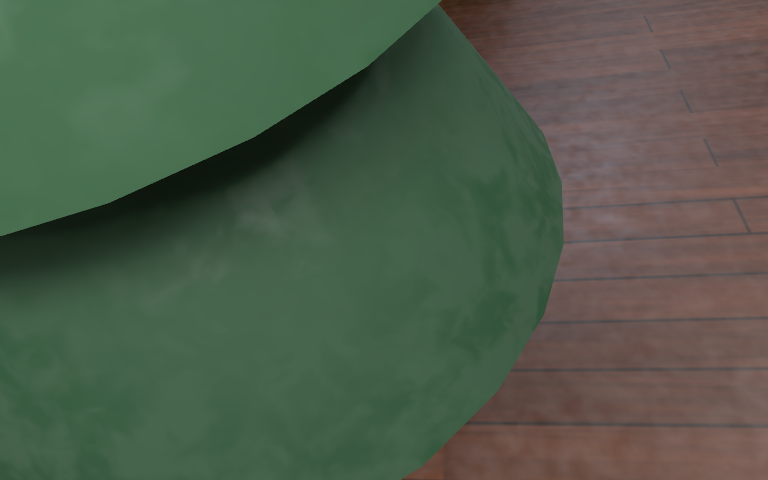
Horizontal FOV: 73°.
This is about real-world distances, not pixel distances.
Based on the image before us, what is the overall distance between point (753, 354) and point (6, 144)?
1.316 meters

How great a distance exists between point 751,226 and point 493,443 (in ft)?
2.816

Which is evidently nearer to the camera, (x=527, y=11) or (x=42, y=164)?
(x=42, y=164)

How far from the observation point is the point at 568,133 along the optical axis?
1.632 meters

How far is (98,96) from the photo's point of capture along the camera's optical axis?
25.2 cm

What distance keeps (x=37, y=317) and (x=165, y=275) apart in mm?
101

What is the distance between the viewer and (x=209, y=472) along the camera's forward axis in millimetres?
426

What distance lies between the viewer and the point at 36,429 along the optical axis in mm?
418

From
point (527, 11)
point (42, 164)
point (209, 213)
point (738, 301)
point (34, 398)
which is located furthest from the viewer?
point (527, 11)

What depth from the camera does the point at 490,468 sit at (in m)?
1.046

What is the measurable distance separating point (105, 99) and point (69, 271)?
170mm

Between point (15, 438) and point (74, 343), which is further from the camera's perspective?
point (15, 438)

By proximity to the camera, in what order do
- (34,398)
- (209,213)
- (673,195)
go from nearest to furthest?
(209,213) < (34,398) < (673,195)

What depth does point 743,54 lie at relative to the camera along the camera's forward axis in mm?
1734

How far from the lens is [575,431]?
106.4 cm

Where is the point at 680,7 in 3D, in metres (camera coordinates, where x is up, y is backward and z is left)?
(0.877, -1.971, -1.119)

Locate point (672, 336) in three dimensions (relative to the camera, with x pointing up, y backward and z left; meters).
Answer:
(-0.214, -1.157, -0.639)

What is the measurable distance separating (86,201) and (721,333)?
1.270 m

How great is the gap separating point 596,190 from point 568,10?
1010 mm

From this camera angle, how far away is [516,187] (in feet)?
1.815

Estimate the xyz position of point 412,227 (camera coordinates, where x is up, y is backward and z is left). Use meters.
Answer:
(0.011, -0.447, -0.024)

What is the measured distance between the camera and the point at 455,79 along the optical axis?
1.694 ft

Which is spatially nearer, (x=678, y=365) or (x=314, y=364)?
(x=314, y=364)
